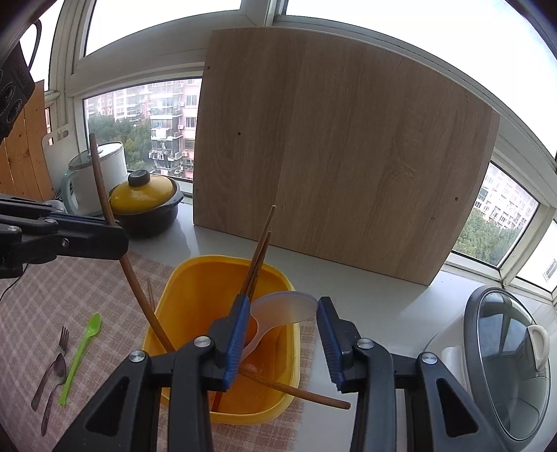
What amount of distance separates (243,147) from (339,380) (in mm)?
372

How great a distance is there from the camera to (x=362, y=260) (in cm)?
42.0

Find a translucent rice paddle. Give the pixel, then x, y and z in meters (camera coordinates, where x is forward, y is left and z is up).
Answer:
[282, 309], at (0.124, -0.002, -0.049)

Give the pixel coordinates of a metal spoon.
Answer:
(57, 370)

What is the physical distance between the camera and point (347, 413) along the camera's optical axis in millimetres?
199

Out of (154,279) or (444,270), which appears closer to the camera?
(154,279)

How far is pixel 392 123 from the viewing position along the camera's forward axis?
295 millimetres

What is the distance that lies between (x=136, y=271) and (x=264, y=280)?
0.275 metres

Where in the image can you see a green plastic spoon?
[80, 352]

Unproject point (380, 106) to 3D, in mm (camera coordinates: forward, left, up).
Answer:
(288, -159, 192)

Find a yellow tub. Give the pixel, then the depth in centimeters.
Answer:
(206, 280), 21.6 centimeters

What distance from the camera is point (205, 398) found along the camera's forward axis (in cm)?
5.4

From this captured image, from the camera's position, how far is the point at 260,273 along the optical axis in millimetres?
208

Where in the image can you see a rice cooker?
(506,367)

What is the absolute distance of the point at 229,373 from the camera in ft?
0.220

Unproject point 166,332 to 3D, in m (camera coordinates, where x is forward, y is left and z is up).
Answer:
(0.163, 0.101, -0.093)

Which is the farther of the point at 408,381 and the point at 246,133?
the point at 246,133

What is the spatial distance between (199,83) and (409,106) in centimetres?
44.5

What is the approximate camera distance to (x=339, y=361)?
0.224ft

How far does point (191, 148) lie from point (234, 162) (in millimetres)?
225

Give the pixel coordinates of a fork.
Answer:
(62,343)

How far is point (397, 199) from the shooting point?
350 millimetres

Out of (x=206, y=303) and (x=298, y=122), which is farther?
(x=298, y=122)
